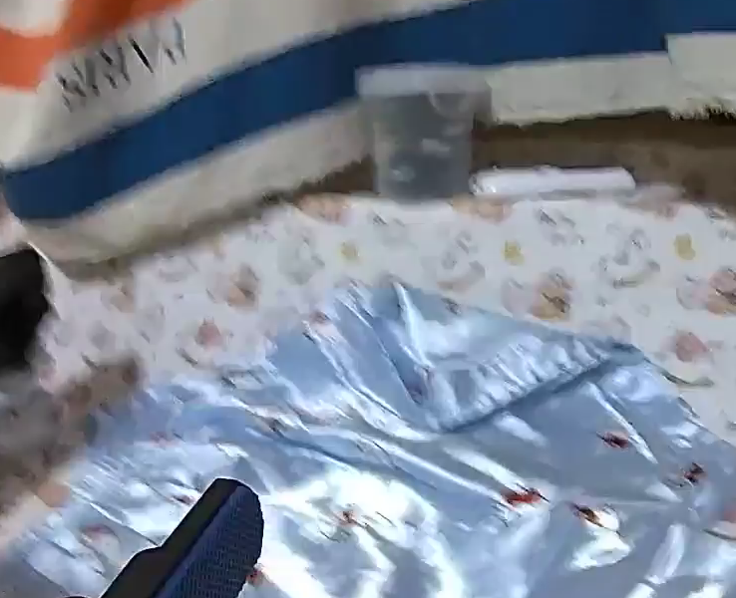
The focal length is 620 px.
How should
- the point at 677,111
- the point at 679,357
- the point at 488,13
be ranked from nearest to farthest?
the point at 677,111 < the point at 679,357 < the point at 488,13

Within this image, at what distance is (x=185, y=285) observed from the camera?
537 mm

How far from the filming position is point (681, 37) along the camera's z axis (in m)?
0.341

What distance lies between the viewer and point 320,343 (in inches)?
19.07

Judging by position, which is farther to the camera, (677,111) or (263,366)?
(263,366)

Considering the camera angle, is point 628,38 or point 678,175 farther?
point 678,175

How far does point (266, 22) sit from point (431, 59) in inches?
5.63

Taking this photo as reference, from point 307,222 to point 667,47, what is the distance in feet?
1.026

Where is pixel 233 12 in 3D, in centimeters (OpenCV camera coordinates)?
(-12.2, -23.4, 46.6)

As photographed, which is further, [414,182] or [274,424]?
[414,182]

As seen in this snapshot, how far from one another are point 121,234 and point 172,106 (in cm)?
12.2

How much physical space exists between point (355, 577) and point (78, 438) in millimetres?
286

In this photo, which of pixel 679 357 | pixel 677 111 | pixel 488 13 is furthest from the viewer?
pixel 488 13

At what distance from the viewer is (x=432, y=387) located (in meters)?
0.410

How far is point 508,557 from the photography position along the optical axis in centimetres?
24.2

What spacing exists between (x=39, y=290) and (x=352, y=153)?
0.276m

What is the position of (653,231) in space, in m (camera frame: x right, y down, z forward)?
(0.210, -0.051, 0.418)

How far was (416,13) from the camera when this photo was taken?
49.8 cm

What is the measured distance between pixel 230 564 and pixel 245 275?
43.6 cm

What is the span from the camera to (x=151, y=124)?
1.627 ft

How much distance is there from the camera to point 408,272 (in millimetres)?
479

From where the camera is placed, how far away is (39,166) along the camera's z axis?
49.0 centimetres

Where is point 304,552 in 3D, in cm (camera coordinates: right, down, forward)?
(-3.3, 11.5, 26.5)
